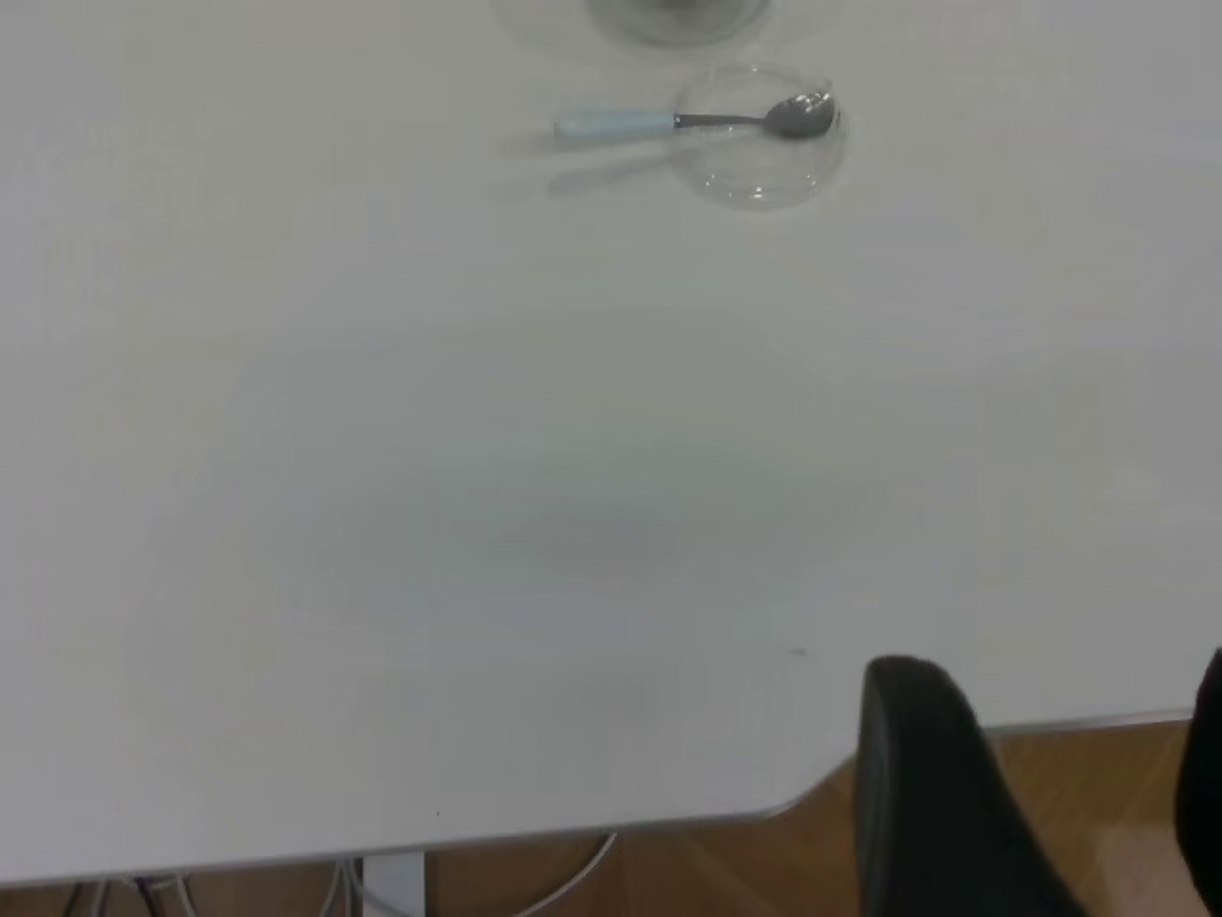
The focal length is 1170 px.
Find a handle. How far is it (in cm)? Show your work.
Pixel: (579, 125)
Edge pixels: (554, 126), (673, 126)
Apparent size = 673 - 554 = 119 px
True size ~ 5.9 cm
Depth = focal length * true size / apparent size = 1170 * 5.9 / 119 = 58.0 cm
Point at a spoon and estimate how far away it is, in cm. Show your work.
Pixel: (804, 115)
Edge pixels: (558, 118), (835, 115)
Apparent size = sqrt((835 - 558)**2 + (118 - 115)**2) = 277 px
True size ~ 13.8 cm
Depth = focal length * true size / apparent size = 1170 * 13.8 / 277 = 58.3 cm
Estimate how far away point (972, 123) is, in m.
0.589
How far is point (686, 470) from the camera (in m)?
0.508
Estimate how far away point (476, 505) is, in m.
0.501
